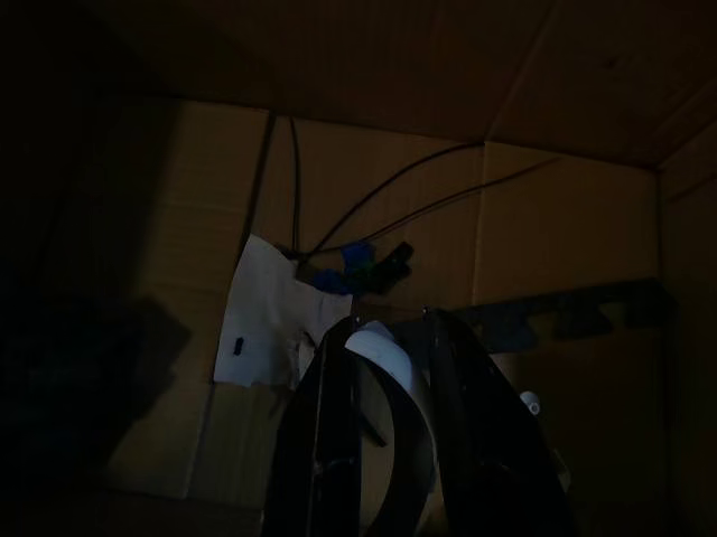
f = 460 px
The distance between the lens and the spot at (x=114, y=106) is 12in.
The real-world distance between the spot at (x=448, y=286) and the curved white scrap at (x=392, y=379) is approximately 7in.
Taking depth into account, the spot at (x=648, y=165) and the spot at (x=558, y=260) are 3in apart.
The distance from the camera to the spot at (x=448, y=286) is 10in.
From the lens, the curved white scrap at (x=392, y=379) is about 3in away.
